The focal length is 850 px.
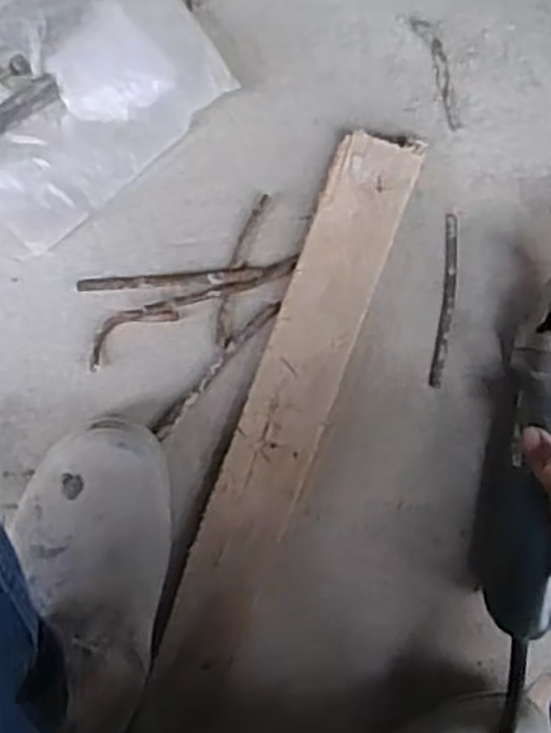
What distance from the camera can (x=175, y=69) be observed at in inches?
24.00

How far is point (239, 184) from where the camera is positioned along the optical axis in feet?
2.04

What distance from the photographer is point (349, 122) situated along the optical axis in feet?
2.08

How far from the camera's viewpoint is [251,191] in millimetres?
621

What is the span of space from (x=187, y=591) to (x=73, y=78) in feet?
1.21

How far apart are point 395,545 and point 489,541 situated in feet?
0.23

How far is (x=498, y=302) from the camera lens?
64.0 centimetres

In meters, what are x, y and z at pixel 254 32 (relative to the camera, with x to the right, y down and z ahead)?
(-0.015, -0.244, 0.631)

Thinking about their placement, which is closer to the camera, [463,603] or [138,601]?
[138,601]

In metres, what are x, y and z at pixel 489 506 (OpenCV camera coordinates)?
(0.160, 0.104, 0.618)

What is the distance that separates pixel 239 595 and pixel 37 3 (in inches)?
16.94

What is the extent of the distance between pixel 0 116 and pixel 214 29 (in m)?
0.16

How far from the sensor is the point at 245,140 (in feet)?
2.04

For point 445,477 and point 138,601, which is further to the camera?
point 445,477

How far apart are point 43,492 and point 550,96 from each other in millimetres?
473

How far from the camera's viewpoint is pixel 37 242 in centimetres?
61.2

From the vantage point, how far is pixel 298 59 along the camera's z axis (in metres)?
0.63

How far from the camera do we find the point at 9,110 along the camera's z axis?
0.61m

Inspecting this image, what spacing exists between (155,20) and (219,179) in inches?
4.53

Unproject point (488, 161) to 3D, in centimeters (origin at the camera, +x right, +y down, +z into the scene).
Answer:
(16.3, -15.7, 64.3)
